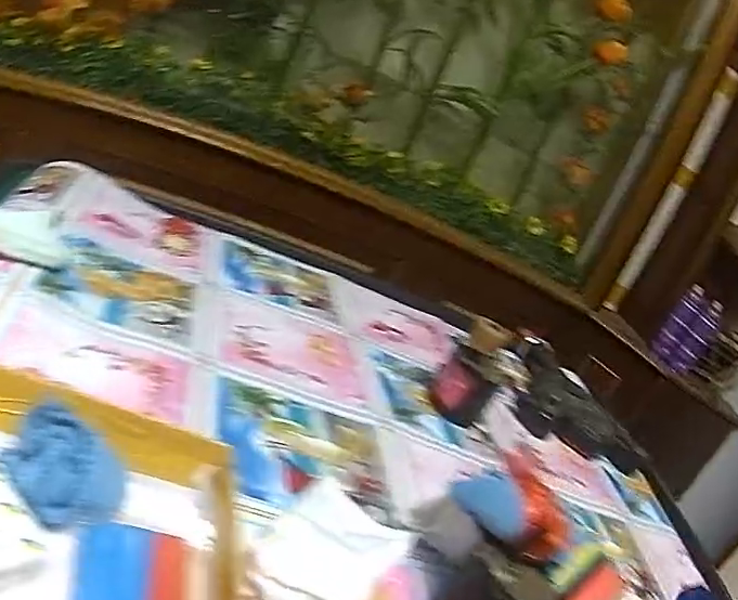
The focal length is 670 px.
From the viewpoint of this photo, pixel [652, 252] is 1.81 metres away.
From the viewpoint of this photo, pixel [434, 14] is 1.42 metres away.
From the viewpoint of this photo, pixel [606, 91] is 1.56 metres away.
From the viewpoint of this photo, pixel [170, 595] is 0.25 metres away.
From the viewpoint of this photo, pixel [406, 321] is 0.78 metres away.
